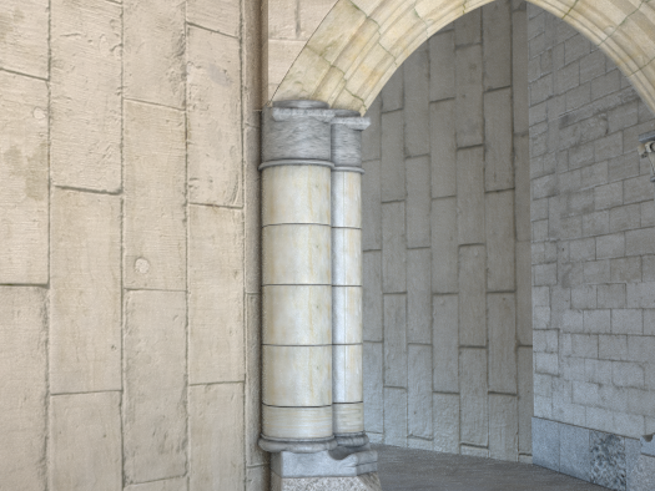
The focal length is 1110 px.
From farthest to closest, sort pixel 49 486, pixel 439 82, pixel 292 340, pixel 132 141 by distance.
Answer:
pixel 439 82, pixel 292 340, pixel 132 141, pixel 49 486

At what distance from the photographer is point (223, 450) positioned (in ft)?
13.7

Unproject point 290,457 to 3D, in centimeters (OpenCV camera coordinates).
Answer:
(-14, 80, 415)

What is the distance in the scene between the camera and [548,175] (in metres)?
6.93

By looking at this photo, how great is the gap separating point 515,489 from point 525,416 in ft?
3.79

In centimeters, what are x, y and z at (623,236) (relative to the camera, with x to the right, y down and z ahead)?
(156, -5, 599)

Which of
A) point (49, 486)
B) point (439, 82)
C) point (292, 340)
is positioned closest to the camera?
point (49, 486)

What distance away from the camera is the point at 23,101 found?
3.48 metres

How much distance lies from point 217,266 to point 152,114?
644 mm

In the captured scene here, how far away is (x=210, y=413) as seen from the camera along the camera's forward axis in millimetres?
4136

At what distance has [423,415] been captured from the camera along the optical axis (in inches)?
308

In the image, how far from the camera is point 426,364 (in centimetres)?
783

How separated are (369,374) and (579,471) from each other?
2.17m

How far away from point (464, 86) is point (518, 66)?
0.47 meters

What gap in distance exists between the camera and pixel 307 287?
4211 millimetres

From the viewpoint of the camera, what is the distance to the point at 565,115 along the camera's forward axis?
22.0 ft

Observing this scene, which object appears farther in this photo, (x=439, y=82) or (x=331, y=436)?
(x=439, y=82)

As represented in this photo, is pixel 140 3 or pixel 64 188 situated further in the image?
pixel 140 3

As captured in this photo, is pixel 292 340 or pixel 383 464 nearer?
pixel 292 340

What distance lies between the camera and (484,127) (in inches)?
296

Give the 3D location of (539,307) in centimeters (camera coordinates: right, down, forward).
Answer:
(132, 39, 704)

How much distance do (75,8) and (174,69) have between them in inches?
19.6

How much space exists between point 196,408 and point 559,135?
352 centimetres
